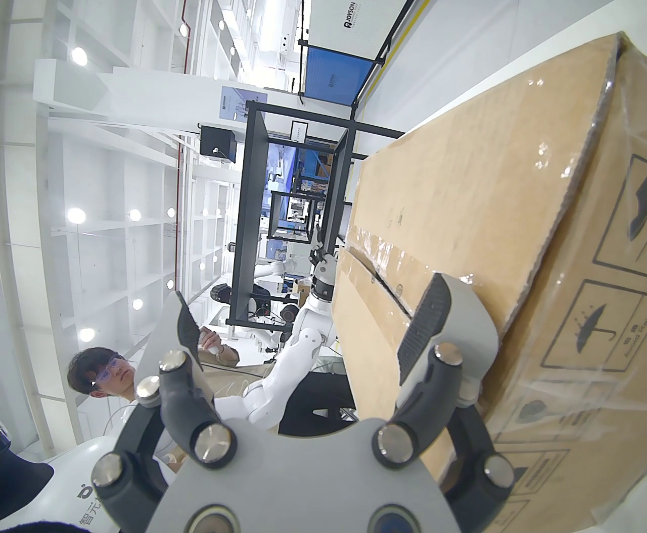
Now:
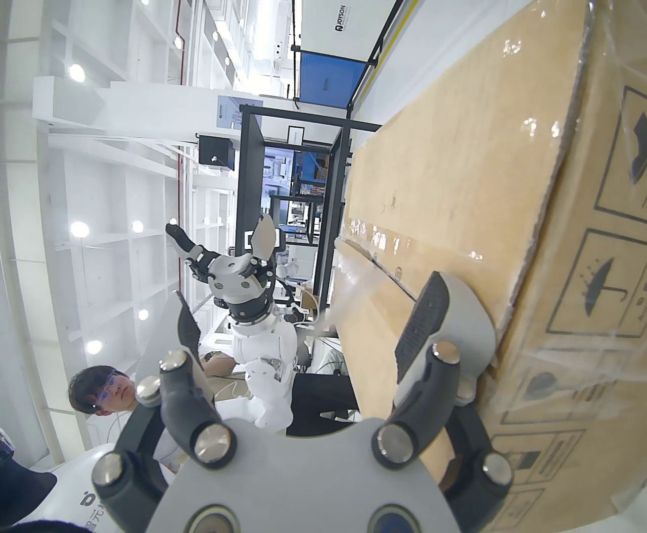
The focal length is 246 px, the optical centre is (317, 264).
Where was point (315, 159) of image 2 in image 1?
[317, 155]
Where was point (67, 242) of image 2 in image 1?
[63, 227]
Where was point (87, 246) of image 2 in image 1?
[83, 232]
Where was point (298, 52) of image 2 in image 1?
[305, 47]
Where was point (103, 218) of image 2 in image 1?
[100, 205]
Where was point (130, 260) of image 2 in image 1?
[126, 248]
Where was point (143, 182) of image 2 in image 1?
[142, 170]
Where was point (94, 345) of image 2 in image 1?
[87, 333]
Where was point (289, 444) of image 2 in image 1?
on the gripper
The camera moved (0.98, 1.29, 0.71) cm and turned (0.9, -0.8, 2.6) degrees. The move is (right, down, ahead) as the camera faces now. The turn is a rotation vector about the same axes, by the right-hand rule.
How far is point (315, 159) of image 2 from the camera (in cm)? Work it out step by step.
Match in image 1: (317, 155)
Lens distortion: small
With the camera's turn undone = (317, 155) rotated by (-0.9, 0.8, -2.6) degrees = (316, 160)
Shift in x = 316 − 315 = 1 px, too small to triangulate
Depth by eye ≈ 353.2 cm
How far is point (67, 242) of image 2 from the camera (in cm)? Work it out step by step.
Match in image 1: (63, 227)
Lens distortion: too large to triangulate
Depth by eye ≈ 297.5 cm
